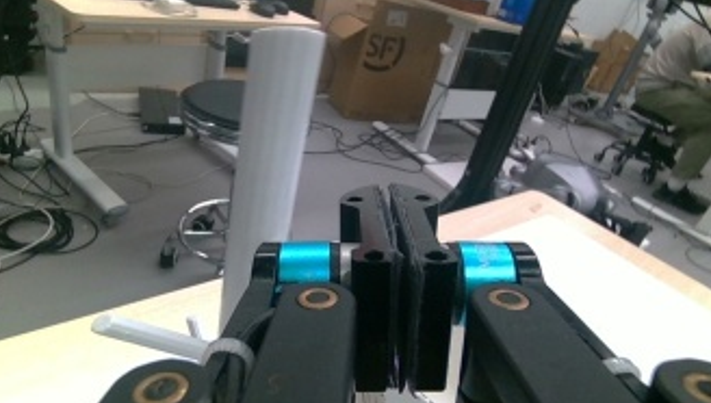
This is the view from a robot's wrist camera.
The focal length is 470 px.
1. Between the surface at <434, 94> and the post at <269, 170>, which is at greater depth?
surface at <434, 94>
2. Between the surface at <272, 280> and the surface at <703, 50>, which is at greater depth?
surface at <703, 50>
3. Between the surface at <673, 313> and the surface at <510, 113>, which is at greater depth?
surface at <510, 113>
